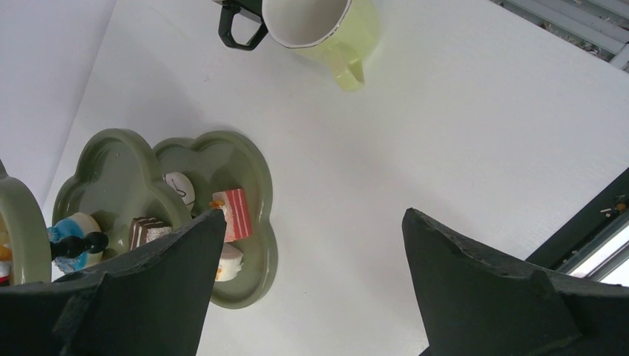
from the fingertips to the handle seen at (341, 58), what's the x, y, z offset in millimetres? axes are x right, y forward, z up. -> (22, 113, 115)
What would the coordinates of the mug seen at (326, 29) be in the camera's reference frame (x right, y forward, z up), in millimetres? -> (8, 274, 128)
